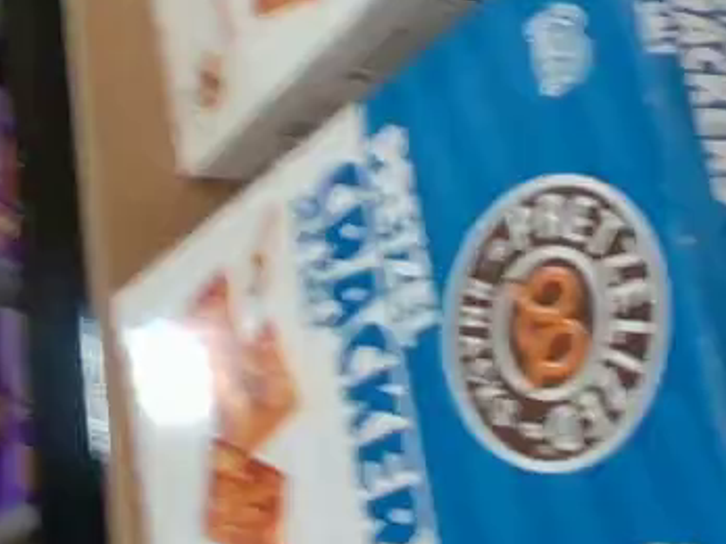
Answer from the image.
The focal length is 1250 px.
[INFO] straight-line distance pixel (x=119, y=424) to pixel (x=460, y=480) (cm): 15.5
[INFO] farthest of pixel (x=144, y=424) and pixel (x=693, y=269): pixel (x=144, y=424)
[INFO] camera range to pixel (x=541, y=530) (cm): 23.6
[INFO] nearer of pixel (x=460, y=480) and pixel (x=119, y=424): pixel (x=460, y=480)
